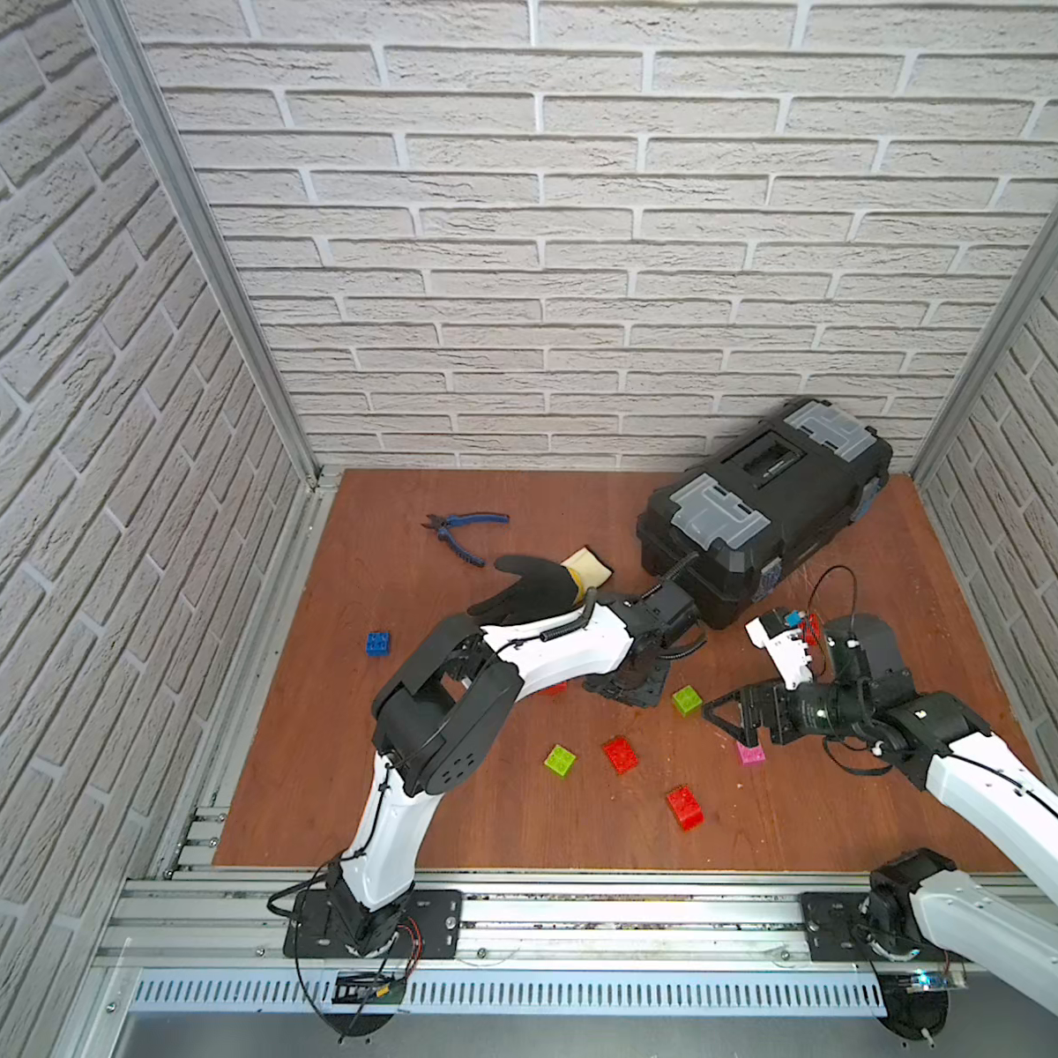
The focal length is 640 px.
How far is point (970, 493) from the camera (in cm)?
112.1
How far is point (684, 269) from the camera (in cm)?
96.1
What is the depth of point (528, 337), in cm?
105.1
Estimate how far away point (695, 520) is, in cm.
92.2
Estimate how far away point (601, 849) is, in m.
0.81
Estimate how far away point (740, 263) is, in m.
0.95
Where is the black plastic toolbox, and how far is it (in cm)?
(712, 540), 90.5 cm
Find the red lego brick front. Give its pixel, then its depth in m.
(688, 811), 0.832 m
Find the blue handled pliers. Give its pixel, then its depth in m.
(443, 526), 1.125 m
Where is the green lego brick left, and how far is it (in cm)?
(559, 760), 86.9 cm
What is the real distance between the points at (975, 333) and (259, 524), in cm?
124.2
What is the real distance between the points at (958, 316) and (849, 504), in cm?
35.0
